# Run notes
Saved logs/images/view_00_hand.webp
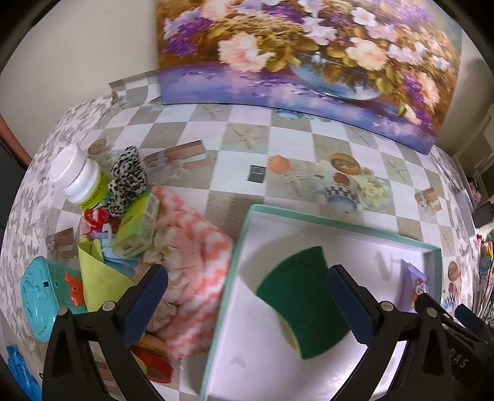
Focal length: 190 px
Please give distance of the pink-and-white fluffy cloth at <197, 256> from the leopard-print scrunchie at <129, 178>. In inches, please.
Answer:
About 4.8 inches apart.
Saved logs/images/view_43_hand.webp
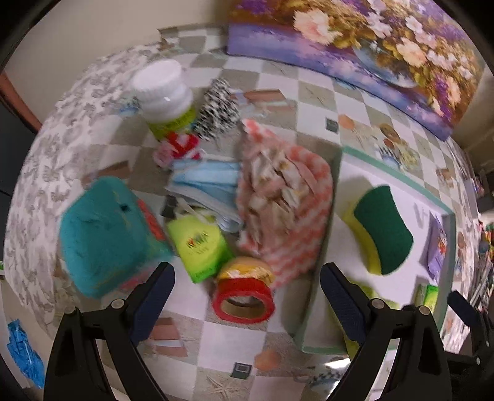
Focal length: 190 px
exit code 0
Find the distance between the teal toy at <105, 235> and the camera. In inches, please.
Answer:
Roughly 4.0 inches from the viewpoint.
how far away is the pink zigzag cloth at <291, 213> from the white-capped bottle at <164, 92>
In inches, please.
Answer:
Straight line: 6.1 inches.
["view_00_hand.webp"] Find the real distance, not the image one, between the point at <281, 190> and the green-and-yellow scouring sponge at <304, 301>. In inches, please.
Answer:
Somewhere around 5.2 inches.
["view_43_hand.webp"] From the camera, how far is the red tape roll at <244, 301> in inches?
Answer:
Somewhere near 7.0 inches.
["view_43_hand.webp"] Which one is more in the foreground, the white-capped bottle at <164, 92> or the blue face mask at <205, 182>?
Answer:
The white-capped bottle, it seems.
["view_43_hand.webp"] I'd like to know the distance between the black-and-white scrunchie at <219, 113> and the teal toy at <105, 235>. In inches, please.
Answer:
Estimated: 6.2 inches.
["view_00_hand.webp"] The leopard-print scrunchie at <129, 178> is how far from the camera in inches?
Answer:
About 7.2 inches.
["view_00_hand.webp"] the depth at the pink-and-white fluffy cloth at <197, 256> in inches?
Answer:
6.0 inches from the camera.
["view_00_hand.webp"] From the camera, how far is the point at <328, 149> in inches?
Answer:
About 10.0 inches from the camera.
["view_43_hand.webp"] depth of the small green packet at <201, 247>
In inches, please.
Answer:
6.6 inches.
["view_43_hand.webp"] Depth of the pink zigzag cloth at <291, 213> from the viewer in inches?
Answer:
That's 6.1 inches.
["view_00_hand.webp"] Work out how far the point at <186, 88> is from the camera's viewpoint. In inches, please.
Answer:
Somewhere near 10.7 inches.
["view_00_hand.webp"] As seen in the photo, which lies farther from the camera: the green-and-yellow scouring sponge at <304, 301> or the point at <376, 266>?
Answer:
the point at <376, 266>
